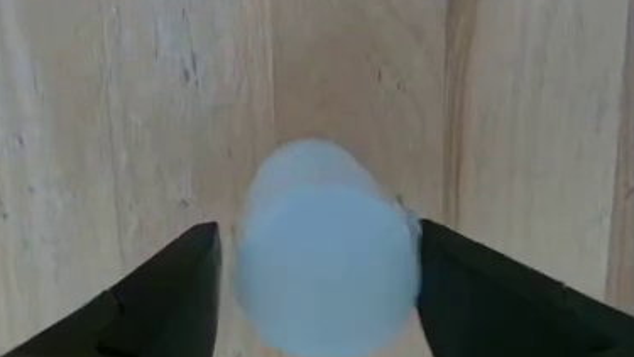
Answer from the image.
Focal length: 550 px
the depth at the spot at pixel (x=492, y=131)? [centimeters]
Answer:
15.4
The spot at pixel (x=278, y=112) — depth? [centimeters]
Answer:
15.0
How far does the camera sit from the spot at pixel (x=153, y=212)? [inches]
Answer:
6.1
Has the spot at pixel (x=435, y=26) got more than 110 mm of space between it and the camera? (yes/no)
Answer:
Yes.
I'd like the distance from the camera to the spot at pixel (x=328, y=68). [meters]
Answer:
0.148
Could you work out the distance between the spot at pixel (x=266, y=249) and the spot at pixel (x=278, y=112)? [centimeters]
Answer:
6.3
